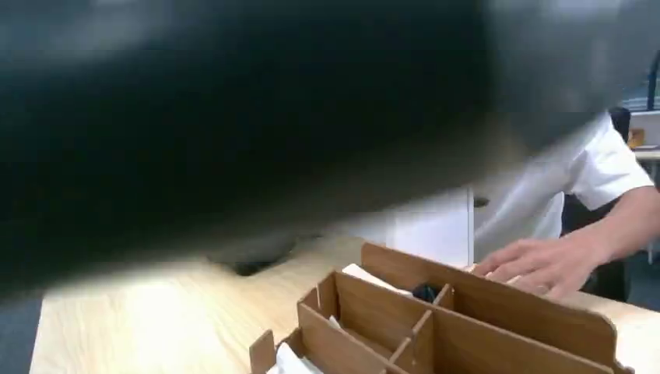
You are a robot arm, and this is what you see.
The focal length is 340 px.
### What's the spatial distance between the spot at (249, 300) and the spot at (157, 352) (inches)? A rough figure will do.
~6 in

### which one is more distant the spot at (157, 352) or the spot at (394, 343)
the spot at (157, 352)

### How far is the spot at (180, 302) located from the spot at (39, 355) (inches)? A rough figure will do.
~7 in

